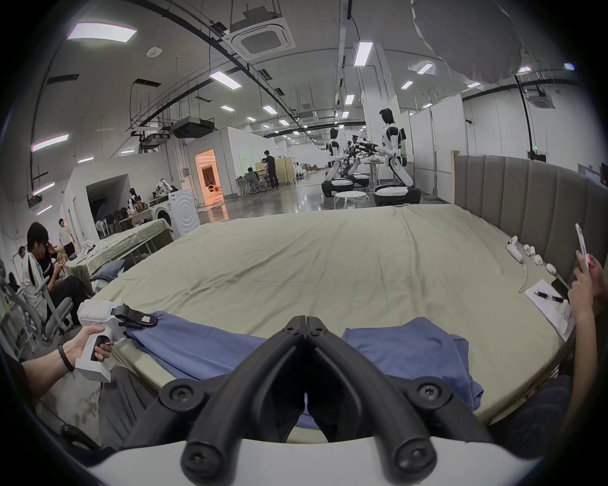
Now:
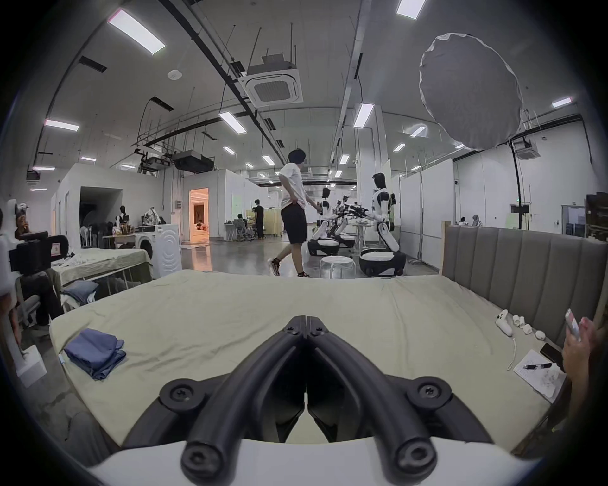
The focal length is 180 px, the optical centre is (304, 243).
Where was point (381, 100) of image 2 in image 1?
[380, 37]
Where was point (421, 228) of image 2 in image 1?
[435, 164]
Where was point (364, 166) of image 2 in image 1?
[371, 105]
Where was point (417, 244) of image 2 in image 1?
[432, 180]
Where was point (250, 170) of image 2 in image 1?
[252, 124]
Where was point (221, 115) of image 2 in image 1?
[212, 75]
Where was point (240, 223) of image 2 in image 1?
[252, 176]
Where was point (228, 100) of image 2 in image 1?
[216, 60]
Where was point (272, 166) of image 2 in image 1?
[275, 116]
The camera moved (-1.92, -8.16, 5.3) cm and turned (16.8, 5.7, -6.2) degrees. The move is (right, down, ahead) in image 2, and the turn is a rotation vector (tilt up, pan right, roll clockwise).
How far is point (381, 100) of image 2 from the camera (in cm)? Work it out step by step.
Same point in image 1: (380, 37)
Lens distortion: too large to triangulate
Depth by eye ≈ 472.2 cm
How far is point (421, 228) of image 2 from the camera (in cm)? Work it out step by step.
Same point in image 1: (435, 164)
Lens distortion: too large to triangulate
Depth by eye ≈ 304.7 cm
